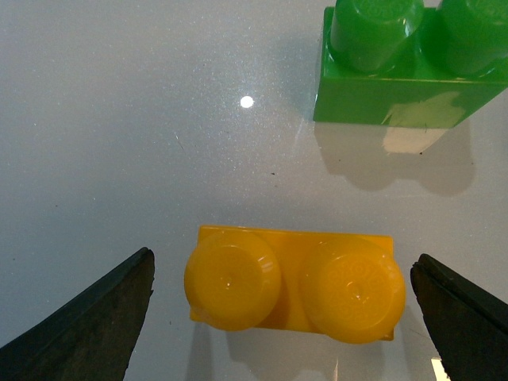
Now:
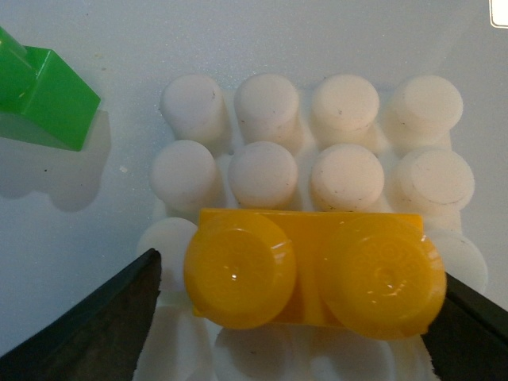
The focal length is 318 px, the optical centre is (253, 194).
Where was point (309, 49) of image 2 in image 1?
out of view
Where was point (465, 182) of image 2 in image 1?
out of view
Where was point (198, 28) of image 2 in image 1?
out of view
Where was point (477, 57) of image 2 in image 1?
out of view
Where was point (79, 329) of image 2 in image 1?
on the gripper
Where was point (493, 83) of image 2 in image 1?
out of view
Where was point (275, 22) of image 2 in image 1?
out of view
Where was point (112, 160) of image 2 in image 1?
[487, 134]
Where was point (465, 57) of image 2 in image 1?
out of view
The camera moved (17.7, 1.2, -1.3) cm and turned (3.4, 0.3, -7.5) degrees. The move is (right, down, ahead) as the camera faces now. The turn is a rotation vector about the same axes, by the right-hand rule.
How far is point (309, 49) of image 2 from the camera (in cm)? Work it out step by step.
In image 1: out of view, so can't triangulate
Depth ≈ 16.7 cm
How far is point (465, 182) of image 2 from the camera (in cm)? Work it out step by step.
In image 1: out of view, so can't triangulate
Depth ≈ 11.4 cm
